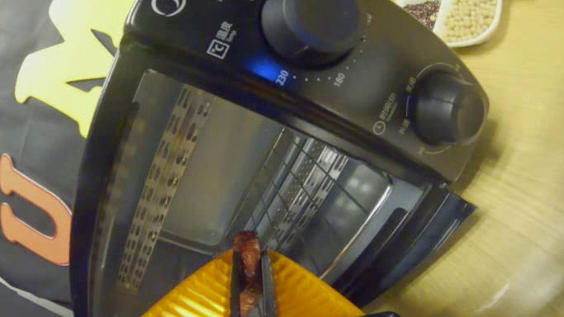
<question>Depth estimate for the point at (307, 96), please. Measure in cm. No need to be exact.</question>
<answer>Maybe 9 cm.</answer>
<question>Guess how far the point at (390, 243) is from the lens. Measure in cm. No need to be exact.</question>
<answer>I'd estimate 13 cm.</answer>
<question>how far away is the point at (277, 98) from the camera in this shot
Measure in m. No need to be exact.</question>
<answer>I'd say 0.09 m.</answer>
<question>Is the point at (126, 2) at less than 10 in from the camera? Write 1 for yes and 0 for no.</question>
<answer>0</answer>
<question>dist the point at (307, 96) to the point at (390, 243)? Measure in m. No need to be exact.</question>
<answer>Around 0.10 m, point to point.</answer>
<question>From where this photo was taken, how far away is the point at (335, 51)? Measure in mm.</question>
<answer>73 mm, roughly.</answer>
